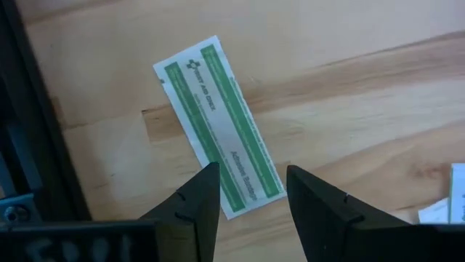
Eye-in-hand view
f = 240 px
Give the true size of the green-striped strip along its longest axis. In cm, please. 9.0cm
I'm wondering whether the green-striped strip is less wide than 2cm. No
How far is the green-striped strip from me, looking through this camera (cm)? 12.1cm
